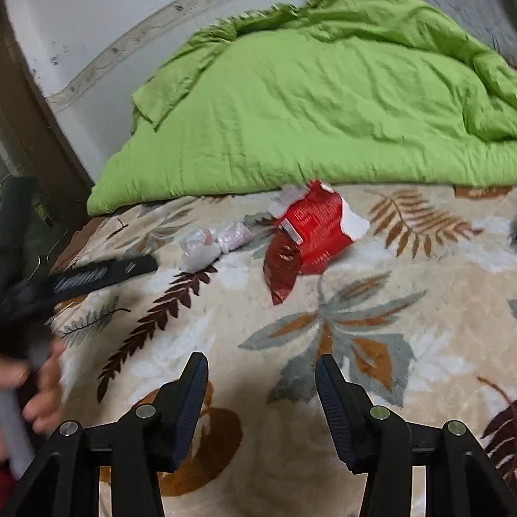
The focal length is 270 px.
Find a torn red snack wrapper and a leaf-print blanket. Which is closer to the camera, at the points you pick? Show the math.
Torn red snack wrapper: at (318, 220), depth ≈ 25.5 cm
Leaf-print blanket: at (472, 305), depth ≈ 18.9 cm
Compare the depths: 18.9 < 25.5
Closer to the camera: leaf-print blanket
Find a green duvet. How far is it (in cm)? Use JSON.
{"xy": [362, 84], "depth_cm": 36.6}
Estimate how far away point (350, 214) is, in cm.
23.6
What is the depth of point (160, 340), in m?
0.29
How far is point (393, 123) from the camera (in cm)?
35.5
